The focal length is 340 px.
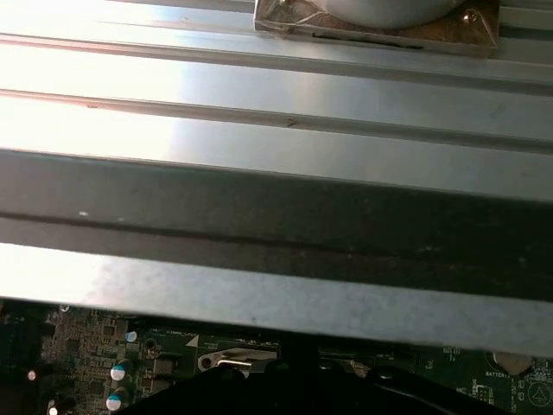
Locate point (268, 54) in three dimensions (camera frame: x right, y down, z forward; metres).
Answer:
(-0.004, -0.106, 0.231)

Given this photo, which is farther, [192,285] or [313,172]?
[313,172]

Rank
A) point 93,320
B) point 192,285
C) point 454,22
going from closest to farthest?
point 192,285, point 93,320, point 454,22

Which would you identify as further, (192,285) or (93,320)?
(93,320)

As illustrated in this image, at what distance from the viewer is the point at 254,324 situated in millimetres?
42

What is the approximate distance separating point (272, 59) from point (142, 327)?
0.18 meters

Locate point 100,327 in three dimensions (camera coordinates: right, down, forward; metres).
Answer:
(-0.096, 0.064, 0.187)

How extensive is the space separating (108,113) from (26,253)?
21.3 centimetres

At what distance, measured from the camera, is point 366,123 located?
224 mm

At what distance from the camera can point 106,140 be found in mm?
225

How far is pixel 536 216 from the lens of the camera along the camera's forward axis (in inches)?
1.63

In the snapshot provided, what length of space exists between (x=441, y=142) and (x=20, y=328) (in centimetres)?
27.5

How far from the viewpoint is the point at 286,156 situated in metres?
0.22

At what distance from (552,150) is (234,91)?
0.21 m

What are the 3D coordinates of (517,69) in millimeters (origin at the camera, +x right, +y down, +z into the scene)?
(162, -95, 227)

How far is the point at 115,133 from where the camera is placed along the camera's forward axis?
226 millimetres

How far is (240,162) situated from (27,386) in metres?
0.17

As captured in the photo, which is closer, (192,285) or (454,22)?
(192,285)

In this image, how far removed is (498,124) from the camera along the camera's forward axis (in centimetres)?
22.3

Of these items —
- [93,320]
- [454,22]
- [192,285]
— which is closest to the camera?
[192,285]

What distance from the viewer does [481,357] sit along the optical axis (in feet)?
0.60

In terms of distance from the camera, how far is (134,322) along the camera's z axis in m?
0.18

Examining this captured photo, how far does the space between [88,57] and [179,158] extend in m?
0.10
